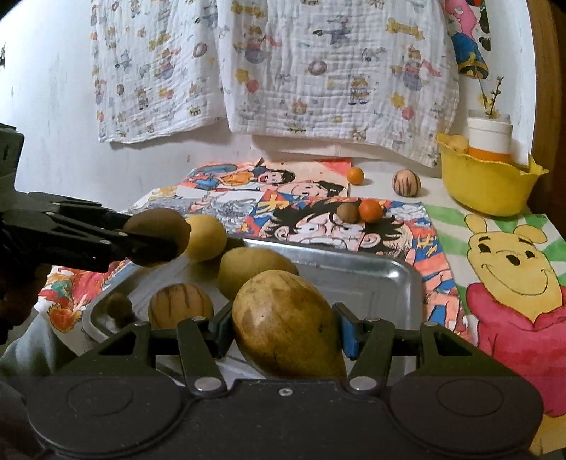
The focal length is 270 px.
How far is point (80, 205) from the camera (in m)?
0.19
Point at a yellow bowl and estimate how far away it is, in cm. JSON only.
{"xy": [496, 189], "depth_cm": 29.2}
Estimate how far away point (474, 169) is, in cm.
30.1
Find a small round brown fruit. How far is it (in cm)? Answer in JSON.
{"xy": [348, 213], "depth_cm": 34.5}
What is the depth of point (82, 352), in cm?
18.1
